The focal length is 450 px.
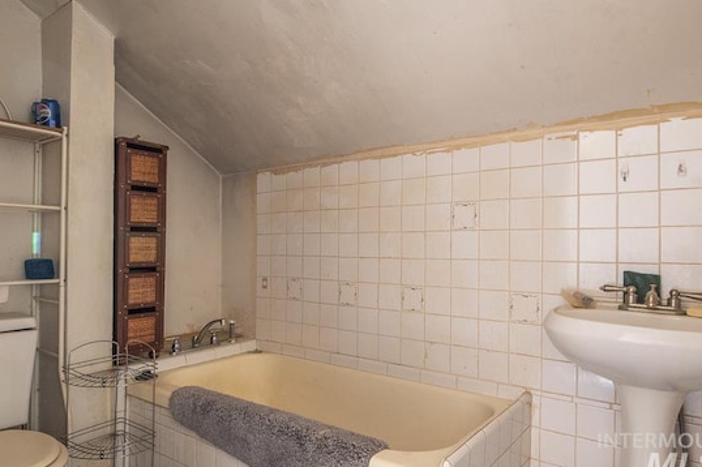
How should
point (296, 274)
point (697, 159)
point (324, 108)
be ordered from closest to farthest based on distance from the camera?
1. point (697, 159)
2. point (324, 108)
3. point (296, 274)

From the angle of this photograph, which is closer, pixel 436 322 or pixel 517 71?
pixel 517 71

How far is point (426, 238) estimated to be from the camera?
2108 millimetres

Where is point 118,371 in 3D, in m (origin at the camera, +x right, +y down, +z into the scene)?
(-1.07, 0.64, 2.06)

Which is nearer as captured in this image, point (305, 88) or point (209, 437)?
point (209, 437)

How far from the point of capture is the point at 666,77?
1.49 meters

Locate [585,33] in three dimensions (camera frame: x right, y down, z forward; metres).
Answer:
(0.76, -0.65, 1.45)

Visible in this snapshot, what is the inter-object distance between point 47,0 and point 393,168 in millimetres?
1782

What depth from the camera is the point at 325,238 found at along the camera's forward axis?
8.14ft

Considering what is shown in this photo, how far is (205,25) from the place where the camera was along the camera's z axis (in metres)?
1.95

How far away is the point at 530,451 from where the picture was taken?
1.78m

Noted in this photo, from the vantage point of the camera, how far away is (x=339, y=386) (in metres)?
2.27

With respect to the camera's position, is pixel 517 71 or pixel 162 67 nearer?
pixel 517 71

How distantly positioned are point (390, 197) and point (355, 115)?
0.43 meters

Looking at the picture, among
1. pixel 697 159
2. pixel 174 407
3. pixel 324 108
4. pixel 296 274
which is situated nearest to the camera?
pixel 697 159

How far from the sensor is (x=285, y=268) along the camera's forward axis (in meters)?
2.67

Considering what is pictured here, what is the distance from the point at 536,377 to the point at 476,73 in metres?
1.23

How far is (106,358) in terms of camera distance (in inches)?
82.6

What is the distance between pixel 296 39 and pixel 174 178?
1.33 meters

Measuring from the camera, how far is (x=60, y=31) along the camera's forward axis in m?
2.11

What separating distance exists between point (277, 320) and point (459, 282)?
1199 mm

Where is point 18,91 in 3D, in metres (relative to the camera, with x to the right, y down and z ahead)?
(-1.58, -0.67, 2.17)

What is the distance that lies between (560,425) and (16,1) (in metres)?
3.09
